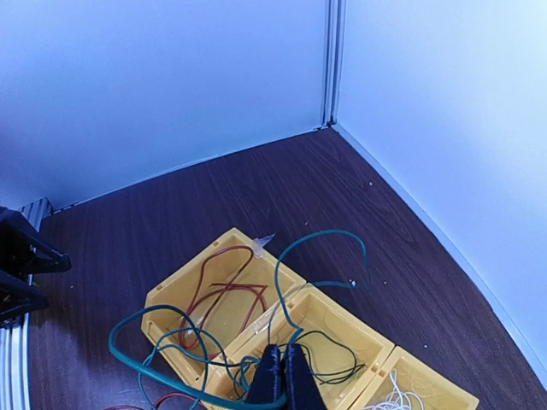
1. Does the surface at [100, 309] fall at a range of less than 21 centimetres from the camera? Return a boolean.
false
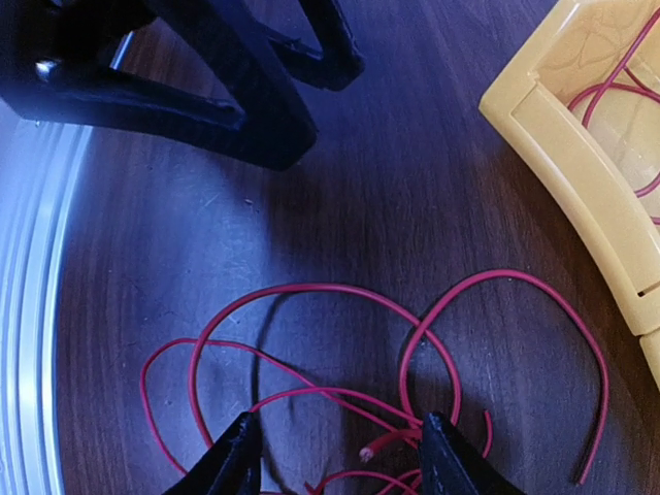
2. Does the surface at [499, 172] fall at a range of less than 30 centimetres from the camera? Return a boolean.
true
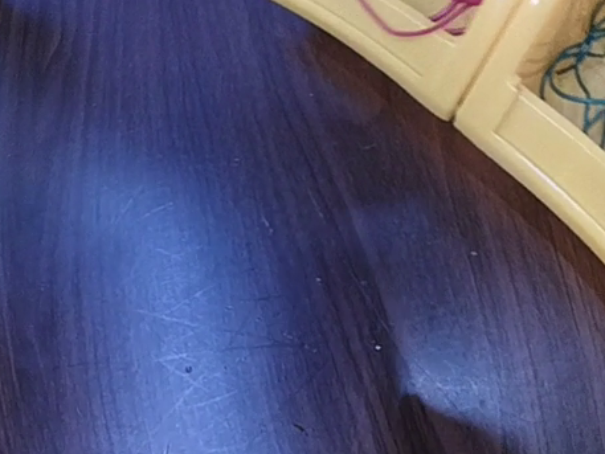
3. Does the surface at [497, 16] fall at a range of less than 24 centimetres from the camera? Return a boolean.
true
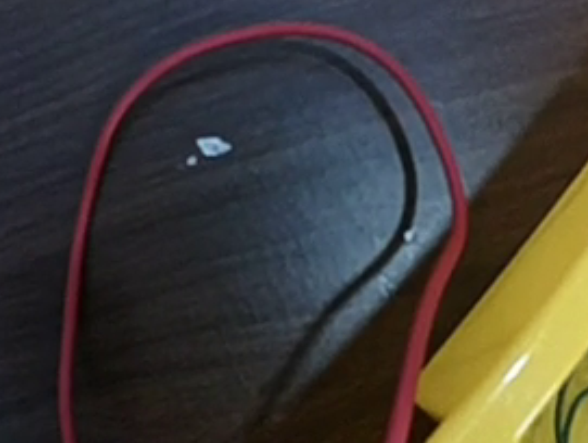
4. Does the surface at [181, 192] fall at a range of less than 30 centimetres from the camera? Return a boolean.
true
